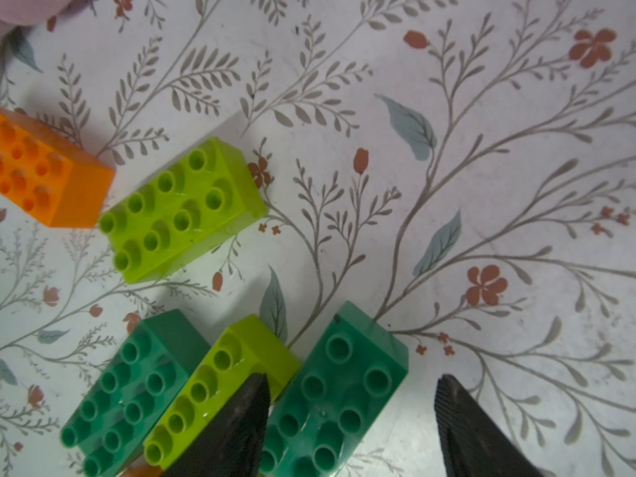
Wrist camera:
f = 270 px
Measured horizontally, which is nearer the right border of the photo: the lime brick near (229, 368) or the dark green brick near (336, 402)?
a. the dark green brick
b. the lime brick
a
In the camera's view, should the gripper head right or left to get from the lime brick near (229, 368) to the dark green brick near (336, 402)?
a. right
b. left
a
